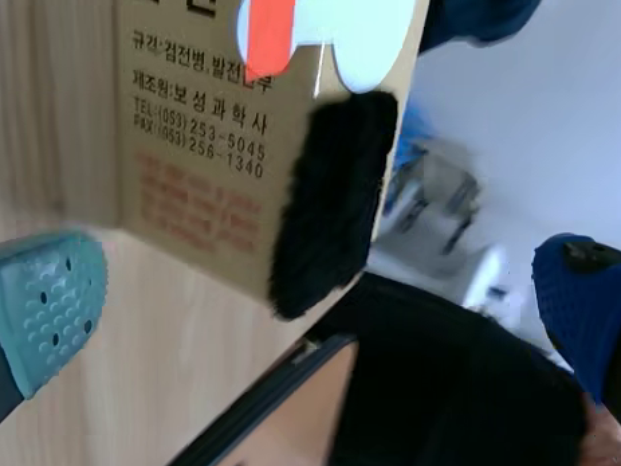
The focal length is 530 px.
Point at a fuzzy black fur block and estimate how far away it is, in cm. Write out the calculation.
Location: (326, 208)
Edge pixels: (307, 310), (356, 94)
Size in pixels = sqrt((356 - 307)^2 + (310 - 94)^2) = 221 px
True size: about 9.9 cm
Distance from the camera = focal length * true size / size in pixels = 530 * 9.9 / 221 = 23.7 cm
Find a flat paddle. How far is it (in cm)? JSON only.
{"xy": [368, 2], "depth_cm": 19.9}
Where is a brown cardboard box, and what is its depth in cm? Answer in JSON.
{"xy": [184, 93], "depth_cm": 21.5}
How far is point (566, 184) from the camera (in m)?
1.83
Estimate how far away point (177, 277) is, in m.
0.33
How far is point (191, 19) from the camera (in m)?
0.20
